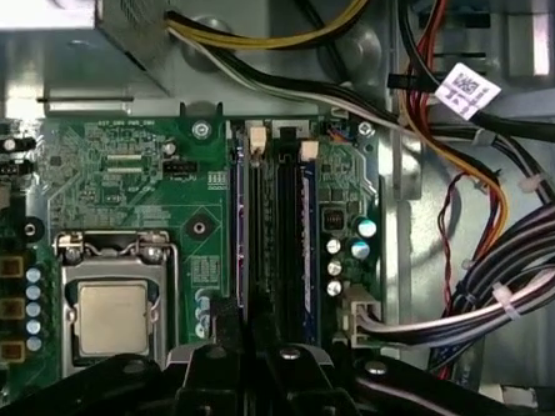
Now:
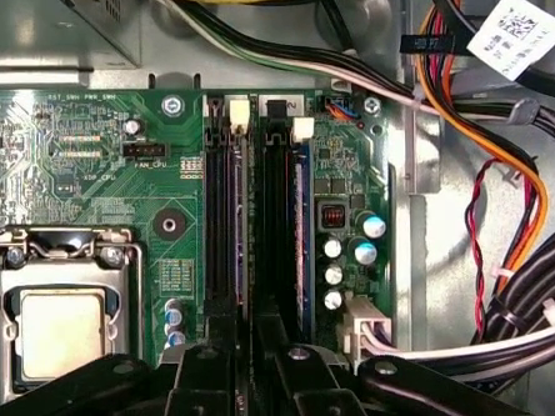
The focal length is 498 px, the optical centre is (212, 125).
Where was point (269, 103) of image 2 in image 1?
[281, 129]
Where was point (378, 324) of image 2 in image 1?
[370, 306]
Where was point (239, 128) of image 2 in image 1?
[257, 149]
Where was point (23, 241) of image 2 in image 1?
[79, 242]
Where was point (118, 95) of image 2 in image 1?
[156, 121]
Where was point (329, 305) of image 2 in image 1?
[331, 292]
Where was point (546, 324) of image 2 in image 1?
[495, 301]
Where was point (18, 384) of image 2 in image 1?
[76, 359]
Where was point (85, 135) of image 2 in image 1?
[129, 154]
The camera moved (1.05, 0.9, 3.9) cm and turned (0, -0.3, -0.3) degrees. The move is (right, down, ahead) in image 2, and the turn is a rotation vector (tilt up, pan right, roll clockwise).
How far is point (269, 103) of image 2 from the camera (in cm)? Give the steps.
Same point in image 1: (281, 129)
Lens distortion: small
Without the rotation = (281, 129) rotated by (0, 0.3, 0.3) degrees = (284, 129)
Parallax in y = 129 - 103 = 26 px
Pixels from centre = 129 - 125 = 4 px
Depth = (focal length * move down - pixels from centre * move ahead) / parallax = (498 * 0.9 - 4 * 3.9) / 26 = (448.2 - 15.6) / 26 = 432.6 / 26 = 16.6 cm
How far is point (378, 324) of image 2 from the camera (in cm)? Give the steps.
Same point in image 1: (370, 306)
Lens distortion: small
Without the rotation = (370, 306) rotated by (0, 0.3, 0.3) degrees = (372, 307)
Parallax in y = 307 - 324 = -17 px
Pixels from centre = 307 - 125 = 182 px
Depth = (focal length * move down - pixels from centre * move ahead) / parallax = (498 * 0.9 - 182 * 3.9) / (-17) = (448.2 - 709.8) / (-17) = -261.6 / (-17) = 15.4 cm
